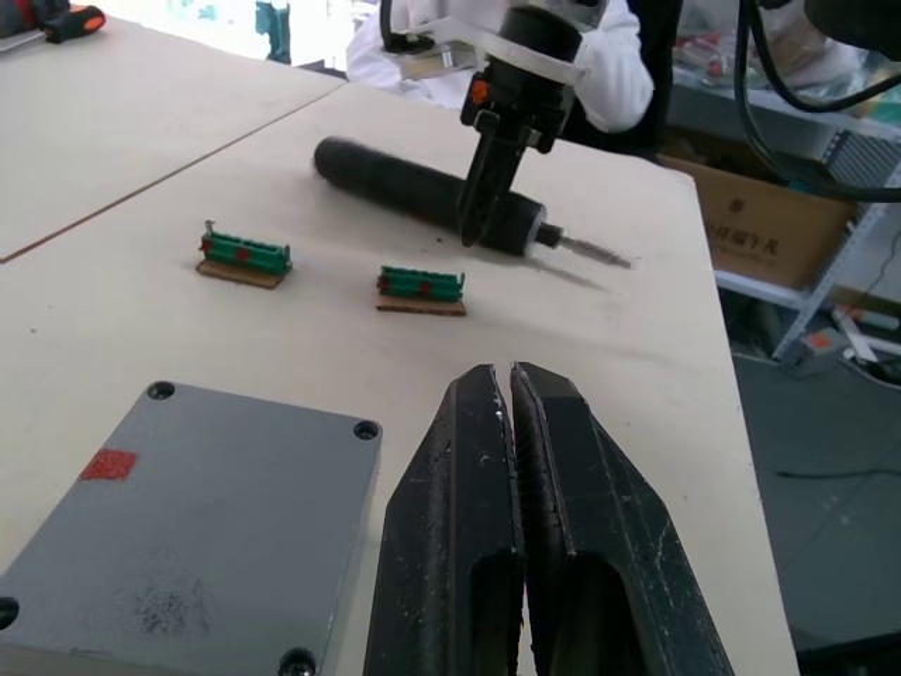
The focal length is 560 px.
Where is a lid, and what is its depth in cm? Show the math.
Location: (182, 544)
Edges: (38, 528), (365, 528)
Size in the image = 365 - 38 = 327 px
Actual size ~ 7.7 cm
Distance = focal length * actual size / size in the image = 560 * 7.7 / 327 = 13.2 cm
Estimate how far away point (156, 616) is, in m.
0.12
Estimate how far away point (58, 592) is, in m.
0.12
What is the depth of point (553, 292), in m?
0.36
